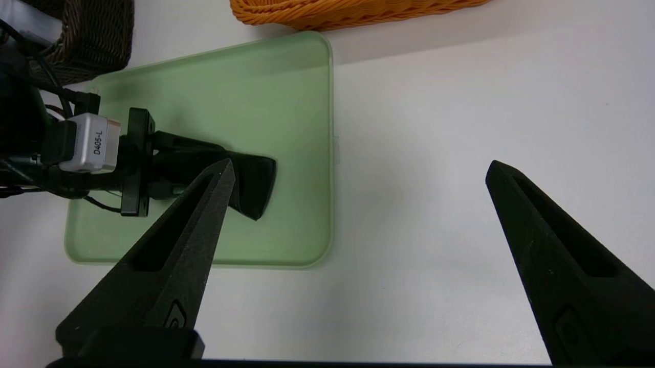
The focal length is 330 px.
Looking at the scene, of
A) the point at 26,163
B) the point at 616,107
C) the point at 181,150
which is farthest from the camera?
the point at 181,150

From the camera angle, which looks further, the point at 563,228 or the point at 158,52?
the point at 158,52

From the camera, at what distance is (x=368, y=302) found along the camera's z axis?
1.060ft

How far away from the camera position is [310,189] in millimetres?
361

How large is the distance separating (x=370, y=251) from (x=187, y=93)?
31.5cm

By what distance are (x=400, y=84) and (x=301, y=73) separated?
0.117 meters

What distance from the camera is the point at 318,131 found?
370 millimetres

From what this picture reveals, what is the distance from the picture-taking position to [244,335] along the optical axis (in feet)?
1.166

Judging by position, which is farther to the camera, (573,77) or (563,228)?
(573,77)

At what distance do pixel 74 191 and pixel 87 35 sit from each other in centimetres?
23.8

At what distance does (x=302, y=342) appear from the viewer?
335 millimetres

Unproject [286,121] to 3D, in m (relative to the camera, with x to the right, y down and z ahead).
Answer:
(-0.051, -0.075, 0.384)

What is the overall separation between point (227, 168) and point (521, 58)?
325 mm

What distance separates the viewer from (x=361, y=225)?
338 mm

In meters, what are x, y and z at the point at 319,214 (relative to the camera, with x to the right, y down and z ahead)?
(-0.011, 0.030, 0.353)

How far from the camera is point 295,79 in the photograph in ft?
1.281

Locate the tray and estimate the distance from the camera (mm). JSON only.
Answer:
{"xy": [307, 101], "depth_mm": 381}

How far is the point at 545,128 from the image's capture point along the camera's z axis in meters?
0.303
